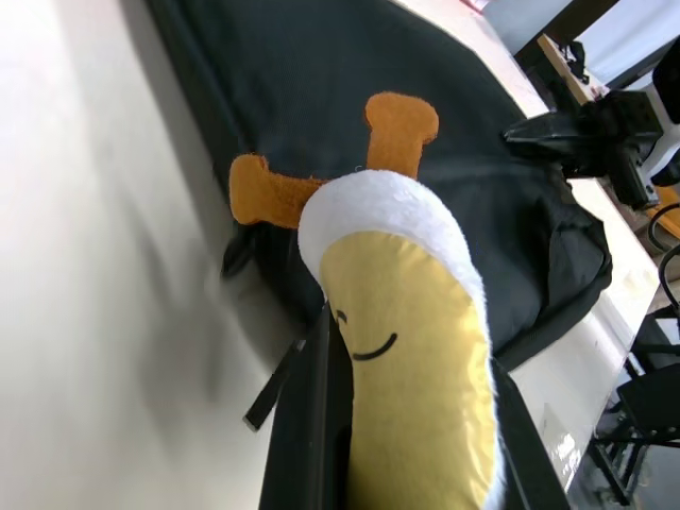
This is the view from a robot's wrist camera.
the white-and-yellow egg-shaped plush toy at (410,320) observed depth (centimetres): 5.8
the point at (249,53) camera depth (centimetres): 19.5
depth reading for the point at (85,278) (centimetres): 12.8
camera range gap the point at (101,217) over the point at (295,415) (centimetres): 7.8
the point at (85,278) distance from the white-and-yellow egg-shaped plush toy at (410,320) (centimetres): 11.3
